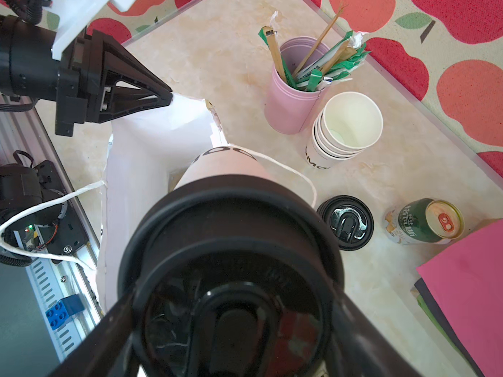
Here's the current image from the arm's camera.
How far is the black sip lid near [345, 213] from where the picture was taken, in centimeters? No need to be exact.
~42 cm.
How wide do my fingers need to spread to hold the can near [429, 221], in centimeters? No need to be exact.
~6 cm.
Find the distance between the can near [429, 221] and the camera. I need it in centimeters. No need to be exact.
~36 cm.
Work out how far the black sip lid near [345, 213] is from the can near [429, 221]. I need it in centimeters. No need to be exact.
~11 cm.
